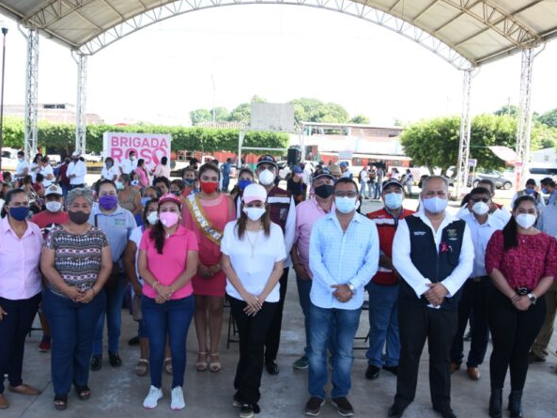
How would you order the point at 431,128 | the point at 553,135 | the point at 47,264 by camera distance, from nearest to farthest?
the point at 47,264, the point at 431,128, the point at 553,135

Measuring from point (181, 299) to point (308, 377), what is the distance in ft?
4.72

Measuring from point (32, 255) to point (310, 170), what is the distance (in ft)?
54.8

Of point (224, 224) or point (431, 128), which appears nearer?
point (224, 224)

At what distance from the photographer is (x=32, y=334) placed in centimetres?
541

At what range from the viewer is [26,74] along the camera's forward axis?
18697 millimetres

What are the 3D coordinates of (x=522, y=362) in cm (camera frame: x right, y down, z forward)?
(184, 115, 412)

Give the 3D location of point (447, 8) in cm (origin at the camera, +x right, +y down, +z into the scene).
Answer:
(613, -727, 1968)

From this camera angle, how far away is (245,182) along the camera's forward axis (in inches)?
261

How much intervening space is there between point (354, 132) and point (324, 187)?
76.8m

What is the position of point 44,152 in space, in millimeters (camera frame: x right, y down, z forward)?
(-22591, -5444, 50208)

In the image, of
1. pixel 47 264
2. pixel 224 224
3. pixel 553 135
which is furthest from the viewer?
pixel 553 135

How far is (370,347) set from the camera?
478cm

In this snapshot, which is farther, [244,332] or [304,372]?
[304,372]

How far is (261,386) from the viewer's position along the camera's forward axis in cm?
447

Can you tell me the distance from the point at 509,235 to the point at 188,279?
242 centimetres

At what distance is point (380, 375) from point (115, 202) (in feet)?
9.31

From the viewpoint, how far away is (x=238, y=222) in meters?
3.99

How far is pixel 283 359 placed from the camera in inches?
201

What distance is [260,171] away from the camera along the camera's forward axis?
563 centimetres

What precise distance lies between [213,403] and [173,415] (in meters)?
0.35

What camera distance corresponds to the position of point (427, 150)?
100 ft
